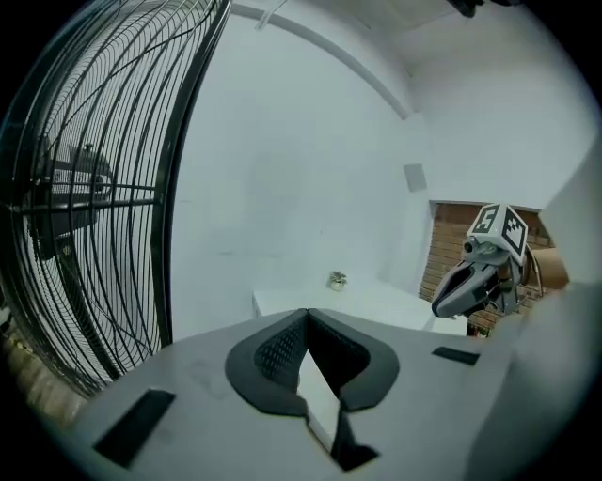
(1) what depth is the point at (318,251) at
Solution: 0.605 m
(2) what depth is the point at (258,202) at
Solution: 0.455 m
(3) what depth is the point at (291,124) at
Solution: 0.453 m
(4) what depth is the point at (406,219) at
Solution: 0.953 m
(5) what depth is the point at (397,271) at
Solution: 0.968 m
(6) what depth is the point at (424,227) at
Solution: 0.864 m
